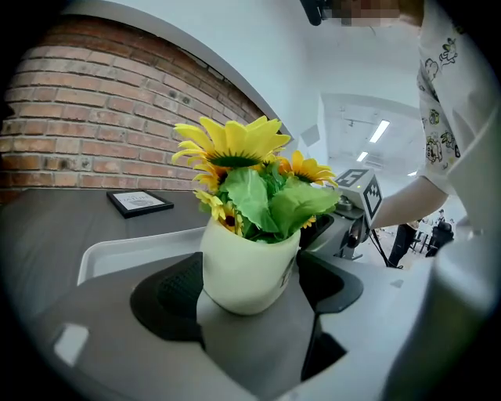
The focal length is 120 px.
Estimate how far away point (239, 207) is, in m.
0.07
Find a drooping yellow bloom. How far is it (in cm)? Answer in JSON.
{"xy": [213, 200], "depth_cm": 7.9}
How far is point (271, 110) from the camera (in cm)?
73.1
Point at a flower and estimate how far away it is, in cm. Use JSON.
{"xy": [237, 145], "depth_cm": 7.0}
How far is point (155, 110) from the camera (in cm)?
33.4
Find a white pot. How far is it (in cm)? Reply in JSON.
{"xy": [246, 275], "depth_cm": 7.3}
